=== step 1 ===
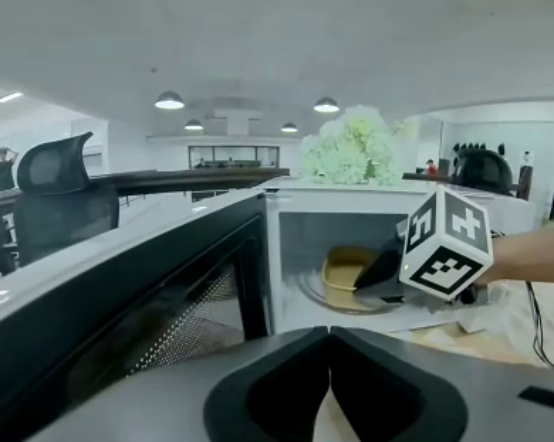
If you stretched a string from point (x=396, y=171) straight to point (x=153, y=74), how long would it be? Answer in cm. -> 557 cm
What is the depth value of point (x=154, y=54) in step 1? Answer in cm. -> 334 cm
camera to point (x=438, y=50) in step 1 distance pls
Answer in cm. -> 233 cm
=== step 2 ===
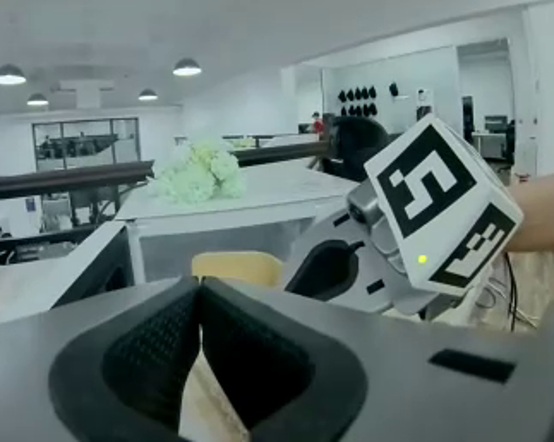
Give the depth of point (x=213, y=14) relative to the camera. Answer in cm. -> 360 cm
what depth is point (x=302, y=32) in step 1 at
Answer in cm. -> 299 cm
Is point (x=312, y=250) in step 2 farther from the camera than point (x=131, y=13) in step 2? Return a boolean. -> False
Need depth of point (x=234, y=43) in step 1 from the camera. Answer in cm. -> 338 cm
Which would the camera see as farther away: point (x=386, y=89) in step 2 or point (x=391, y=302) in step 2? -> Point (x=386, y=89) in step 2
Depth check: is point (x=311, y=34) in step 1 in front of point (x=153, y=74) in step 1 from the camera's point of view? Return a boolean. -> True
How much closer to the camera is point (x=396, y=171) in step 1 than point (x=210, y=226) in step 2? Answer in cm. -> 10 cm
